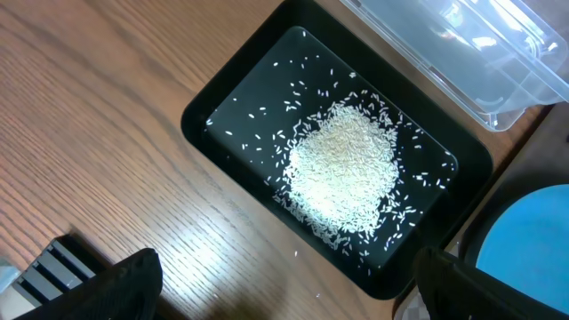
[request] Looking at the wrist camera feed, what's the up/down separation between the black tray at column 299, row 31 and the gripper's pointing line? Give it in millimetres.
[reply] 60 millimetres up
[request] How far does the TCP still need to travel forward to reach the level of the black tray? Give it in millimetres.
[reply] 282 millimetres
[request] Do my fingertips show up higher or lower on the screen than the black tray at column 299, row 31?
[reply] lower
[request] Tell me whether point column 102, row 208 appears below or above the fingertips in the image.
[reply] above
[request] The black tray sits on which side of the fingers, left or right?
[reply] right
